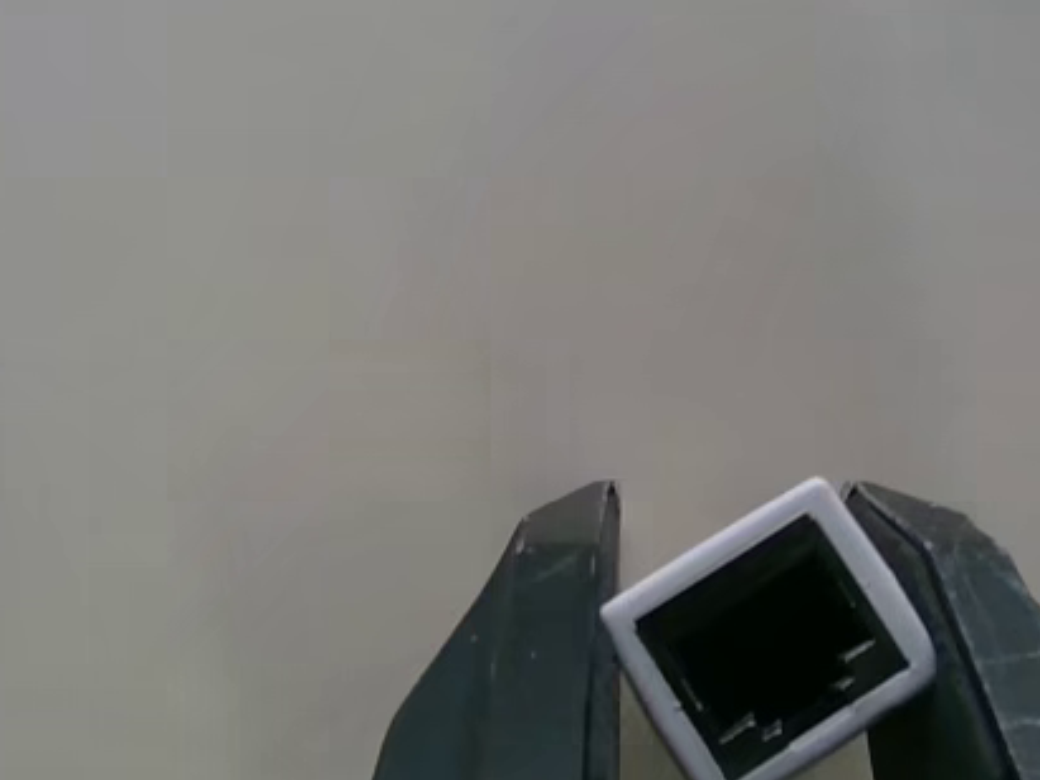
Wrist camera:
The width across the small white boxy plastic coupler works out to 21 mm.
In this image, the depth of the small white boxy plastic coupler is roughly 78 mm.
